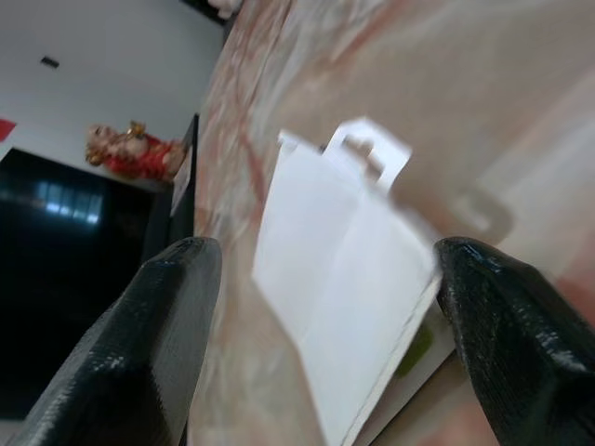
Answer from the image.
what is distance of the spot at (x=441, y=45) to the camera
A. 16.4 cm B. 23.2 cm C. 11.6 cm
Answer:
A. 16.4 cm
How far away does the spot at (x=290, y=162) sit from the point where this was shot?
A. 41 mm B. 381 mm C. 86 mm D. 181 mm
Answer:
D. 181 mm
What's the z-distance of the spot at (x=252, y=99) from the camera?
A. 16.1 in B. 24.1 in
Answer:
A. 16.1 in
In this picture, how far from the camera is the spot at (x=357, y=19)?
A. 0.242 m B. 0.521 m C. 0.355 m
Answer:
A. 0.242 m
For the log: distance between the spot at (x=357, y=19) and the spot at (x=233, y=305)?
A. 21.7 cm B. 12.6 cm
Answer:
A. 21.7 cm
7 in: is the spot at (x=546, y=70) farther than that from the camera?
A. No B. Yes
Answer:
A. No
